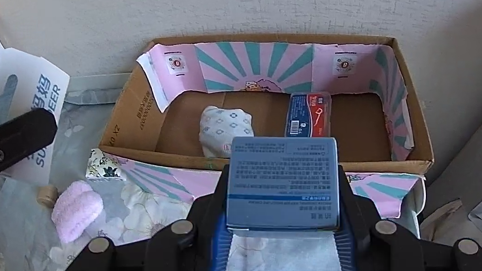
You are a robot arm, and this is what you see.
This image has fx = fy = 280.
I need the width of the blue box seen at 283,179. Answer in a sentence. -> For the blue box seen at 283,179, the width is 3.9 centimetres.
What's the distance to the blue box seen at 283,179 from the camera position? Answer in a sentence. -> The camera is separated from the blue box seen at 283,179 by 9.7 centimetres.
